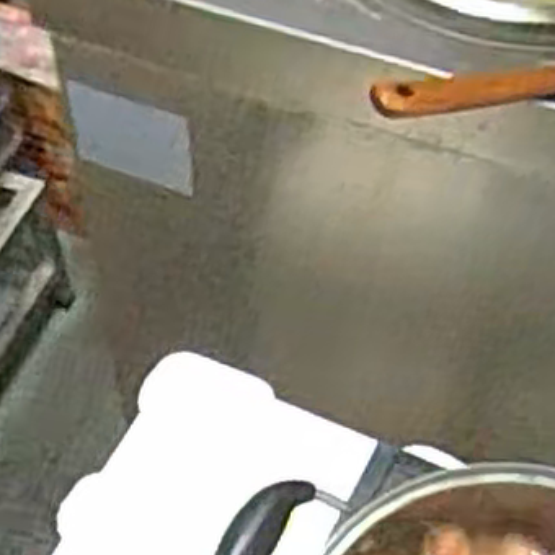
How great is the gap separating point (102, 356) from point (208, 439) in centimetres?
102.7

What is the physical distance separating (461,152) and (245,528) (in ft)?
1.017

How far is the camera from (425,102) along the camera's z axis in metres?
0.668

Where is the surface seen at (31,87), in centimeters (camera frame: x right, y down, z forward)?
(-34.4, -26.4, 164.8)

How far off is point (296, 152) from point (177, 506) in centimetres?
27.4

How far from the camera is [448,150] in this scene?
2.527 ft

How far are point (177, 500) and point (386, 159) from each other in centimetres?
28.5

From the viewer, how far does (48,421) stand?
1.729 meters

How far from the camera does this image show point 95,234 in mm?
1895

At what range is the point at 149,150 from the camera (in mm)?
903

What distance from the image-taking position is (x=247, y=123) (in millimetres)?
866

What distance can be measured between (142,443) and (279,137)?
0.245m

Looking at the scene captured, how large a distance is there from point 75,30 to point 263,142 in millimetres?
157

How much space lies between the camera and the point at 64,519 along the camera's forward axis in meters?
0.810

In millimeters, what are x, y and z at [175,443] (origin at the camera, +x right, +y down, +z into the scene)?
(-75, 122, 845)

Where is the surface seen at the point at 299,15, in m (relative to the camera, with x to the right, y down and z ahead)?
(0.015, -0.174, 0.794)

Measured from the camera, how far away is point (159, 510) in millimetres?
825

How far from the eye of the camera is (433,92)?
66.7 cm
